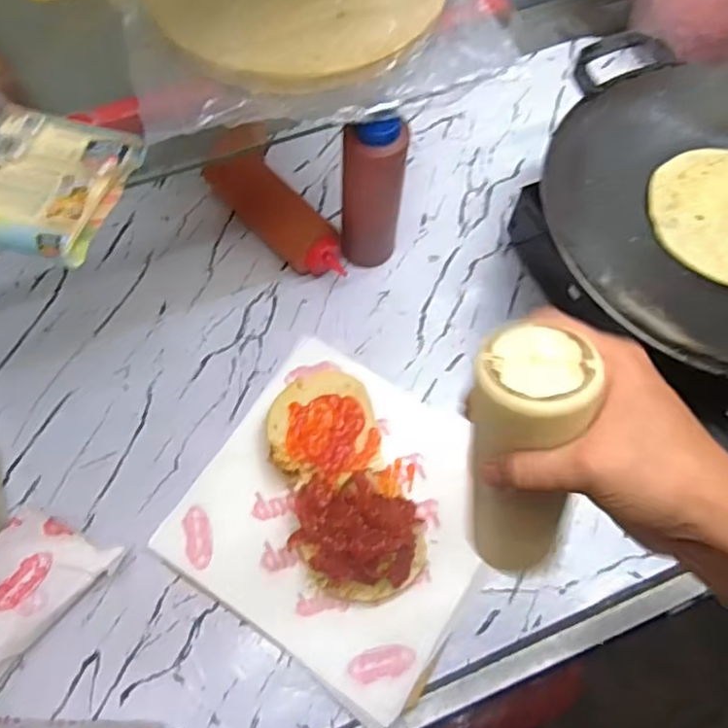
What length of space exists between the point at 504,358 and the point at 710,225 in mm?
355

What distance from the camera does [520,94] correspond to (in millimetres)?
788

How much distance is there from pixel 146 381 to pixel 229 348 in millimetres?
89

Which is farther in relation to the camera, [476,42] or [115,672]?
[115,672]

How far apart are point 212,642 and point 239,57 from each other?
0.448m

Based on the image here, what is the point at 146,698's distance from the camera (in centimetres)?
48.9

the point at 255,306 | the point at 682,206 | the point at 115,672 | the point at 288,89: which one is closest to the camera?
the point at 288,89

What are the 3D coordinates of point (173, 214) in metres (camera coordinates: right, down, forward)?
(-0.218, -0.169, 0.684)

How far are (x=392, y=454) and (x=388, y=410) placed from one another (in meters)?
0.045

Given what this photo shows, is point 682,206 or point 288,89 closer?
point 288,89

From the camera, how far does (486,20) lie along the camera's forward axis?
45.9cm

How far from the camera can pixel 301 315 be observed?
64.1 centimetres

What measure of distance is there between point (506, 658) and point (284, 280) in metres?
0.411

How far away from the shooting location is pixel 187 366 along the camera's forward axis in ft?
2.014

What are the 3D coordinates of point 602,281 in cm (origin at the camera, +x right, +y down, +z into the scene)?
(18.8, -6.6, 51.3)

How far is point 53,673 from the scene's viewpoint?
1.601 feet

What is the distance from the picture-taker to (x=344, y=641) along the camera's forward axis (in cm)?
50.9

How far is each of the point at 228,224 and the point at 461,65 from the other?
33.3 centimetres

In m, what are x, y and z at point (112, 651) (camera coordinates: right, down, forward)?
(-0.209, 0.236, 0.499)

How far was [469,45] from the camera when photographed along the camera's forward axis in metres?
0.444

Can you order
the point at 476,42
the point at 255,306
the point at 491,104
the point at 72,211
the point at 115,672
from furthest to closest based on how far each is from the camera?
the point at 491,104 → the point at 255,306 → the point at 115,672 → the point at 476,42 → the point at 72,211

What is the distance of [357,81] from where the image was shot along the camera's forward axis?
1.371 feet

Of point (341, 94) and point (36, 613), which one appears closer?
point (341, 94)
